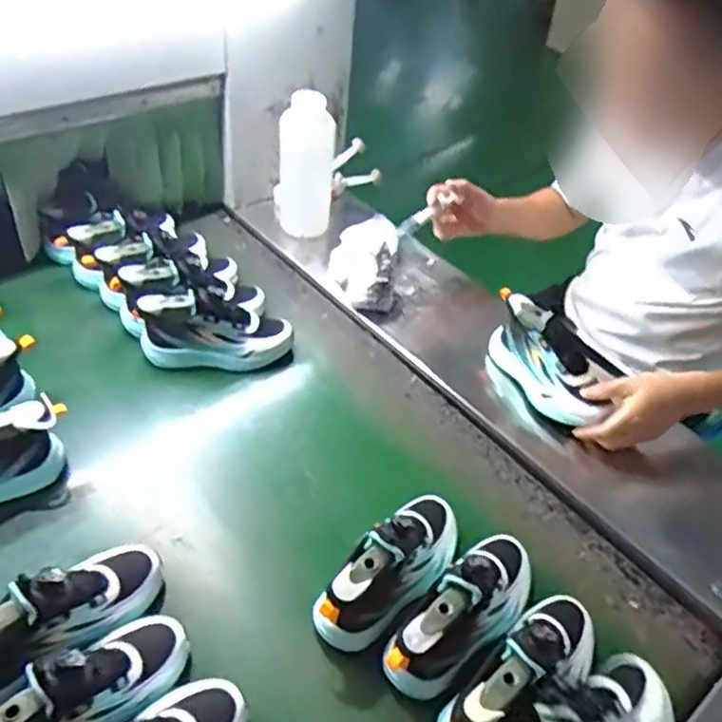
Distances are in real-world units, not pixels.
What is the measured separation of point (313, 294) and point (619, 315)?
0.533 m

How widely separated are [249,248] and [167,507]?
55.4cm

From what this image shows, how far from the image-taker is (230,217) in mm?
1377

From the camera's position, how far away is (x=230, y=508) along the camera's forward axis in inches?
34.09

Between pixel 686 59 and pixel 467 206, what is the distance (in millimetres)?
390

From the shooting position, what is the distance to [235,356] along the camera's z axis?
1.037m

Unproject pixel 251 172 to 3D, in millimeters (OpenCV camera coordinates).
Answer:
(-212, -364, 1314)

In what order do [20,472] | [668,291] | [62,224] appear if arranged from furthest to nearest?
[62,224] → [668,291] → [20,472]

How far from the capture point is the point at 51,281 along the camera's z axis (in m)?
1.200

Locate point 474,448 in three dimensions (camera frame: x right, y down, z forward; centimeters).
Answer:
(16.3, 12.7, 98.1)

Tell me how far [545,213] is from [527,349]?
0.410 m

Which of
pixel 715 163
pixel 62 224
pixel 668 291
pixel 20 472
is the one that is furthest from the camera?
pixel 62 224

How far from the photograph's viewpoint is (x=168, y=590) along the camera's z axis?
2.634ft

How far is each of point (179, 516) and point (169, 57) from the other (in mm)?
673

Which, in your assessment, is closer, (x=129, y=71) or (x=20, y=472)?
(x=20, y=472)

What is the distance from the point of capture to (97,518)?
0.848 m

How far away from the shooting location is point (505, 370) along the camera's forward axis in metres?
1.056

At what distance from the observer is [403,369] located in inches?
42.40

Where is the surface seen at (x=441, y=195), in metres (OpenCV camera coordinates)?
(0.130, -0.268, 1.103)

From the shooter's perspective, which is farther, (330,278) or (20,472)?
(330,278)

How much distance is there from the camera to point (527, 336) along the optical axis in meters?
1.004

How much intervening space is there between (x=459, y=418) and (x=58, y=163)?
0.778 meters

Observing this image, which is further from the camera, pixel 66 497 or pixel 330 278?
pixel 330 278
